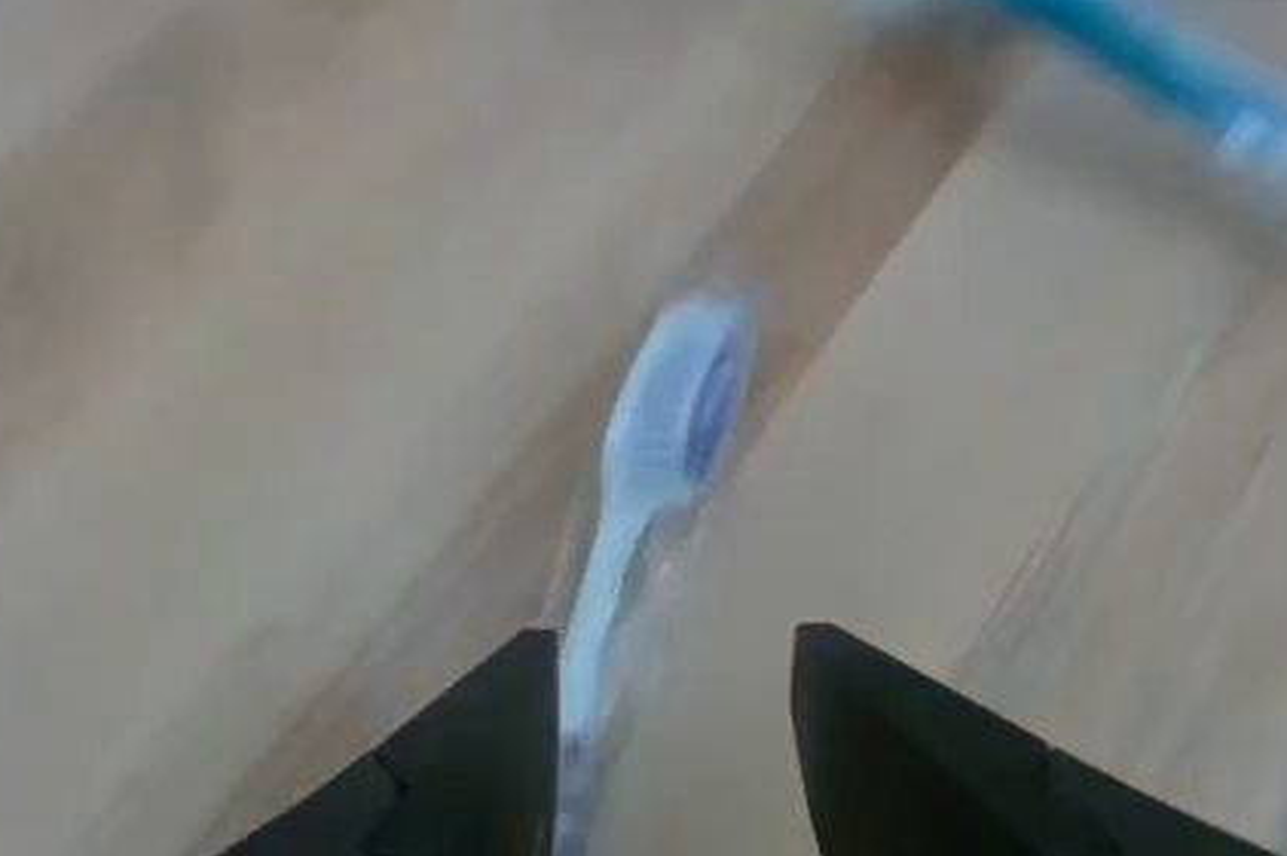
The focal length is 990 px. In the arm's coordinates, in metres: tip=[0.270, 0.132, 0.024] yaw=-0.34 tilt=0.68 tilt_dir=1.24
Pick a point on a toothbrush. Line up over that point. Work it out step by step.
Toothbrush: at (683, 395)
Going straight down, the gripper lands at: (669, 705)
Error right in the image ≈ 0.003 m
Error up in the image ≈ 0.046 m
Image right, in the arm's axes = (cos(yaw), sin(yaw)) = (cos(-0.34), sin(-0.34)) = (0.943, -0.333)
Image up, in the arm's axes = (-sin(yaw), cos(yaw)) = (0.333, 0.943)
Move = error right × image right + error up × image up = 0.003 × (0.943, -0.333) + 0.046 × (0.333, 0.943) = (0.018, 0.042) m
Target = tip + move = (0.270, 0.132) + (0.018, 0.042) = (0.288, 0.174) m
Length of the move = √(0.018² + 0.042²) = 0.046 m
Already lined up (within 0.02 m)? 0.046 ≥ 0.02, so no
